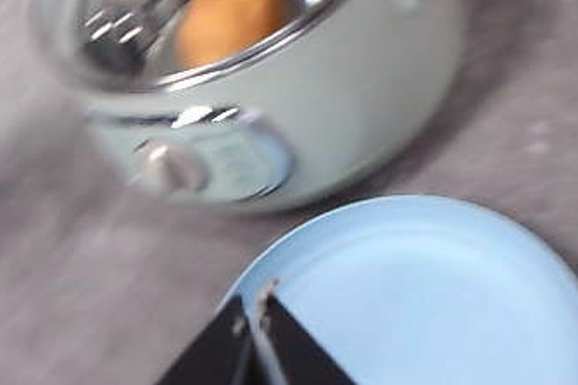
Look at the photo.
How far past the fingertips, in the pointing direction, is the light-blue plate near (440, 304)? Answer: around 0.233m
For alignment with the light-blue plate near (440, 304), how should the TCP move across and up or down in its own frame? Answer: 0.097m to the right, then 0.140m down
